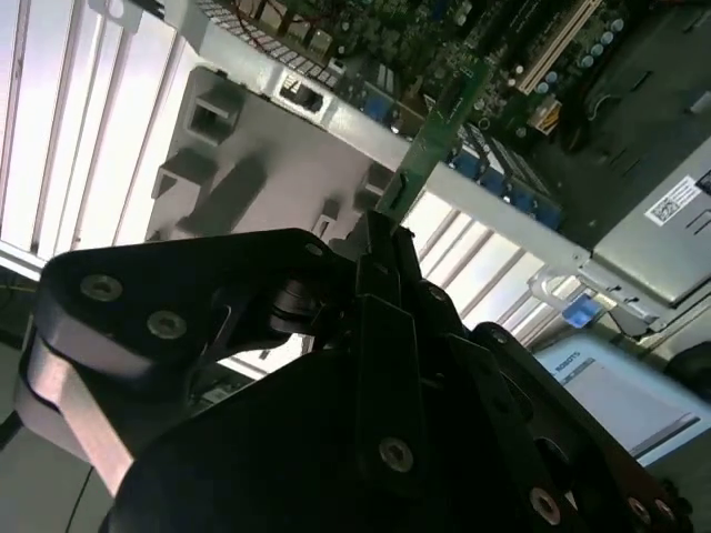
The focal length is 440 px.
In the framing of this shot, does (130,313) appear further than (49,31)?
No

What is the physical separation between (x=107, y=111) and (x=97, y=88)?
0.020 meters

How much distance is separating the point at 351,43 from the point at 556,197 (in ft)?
0.604

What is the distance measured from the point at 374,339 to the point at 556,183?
0.859ft

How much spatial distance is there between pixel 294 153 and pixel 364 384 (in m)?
0.339

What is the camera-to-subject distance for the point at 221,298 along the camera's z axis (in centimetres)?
9.2

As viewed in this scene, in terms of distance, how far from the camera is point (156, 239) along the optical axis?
1.444ft

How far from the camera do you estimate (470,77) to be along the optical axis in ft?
0.520

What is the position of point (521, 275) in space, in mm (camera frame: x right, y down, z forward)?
(168, 13, 441)

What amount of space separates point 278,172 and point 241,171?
0.033 meters

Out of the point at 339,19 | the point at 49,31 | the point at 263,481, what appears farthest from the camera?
the point at 49,31

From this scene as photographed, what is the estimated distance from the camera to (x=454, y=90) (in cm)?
16.1

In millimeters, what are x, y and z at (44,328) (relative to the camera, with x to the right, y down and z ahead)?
(-50, 11, 71)

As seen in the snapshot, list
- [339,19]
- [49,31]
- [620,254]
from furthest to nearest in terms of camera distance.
[49,31], [339,19], [620,254]

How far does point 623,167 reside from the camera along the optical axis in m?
0.247

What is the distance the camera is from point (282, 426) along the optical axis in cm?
6.9

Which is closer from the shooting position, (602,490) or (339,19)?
(602,490)

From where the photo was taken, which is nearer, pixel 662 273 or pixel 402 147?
pixel 402 147

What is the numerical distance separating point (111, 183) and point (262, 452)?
1.438 ft

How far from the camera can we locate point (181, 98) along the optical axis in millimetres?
377

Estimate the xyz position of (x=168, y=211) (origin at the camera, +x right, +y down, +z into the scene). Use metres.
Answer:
(-0.181, -0.050, 0.428)

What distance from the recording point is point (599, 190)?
10.11 inches

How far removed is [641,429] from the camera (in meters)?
0.508
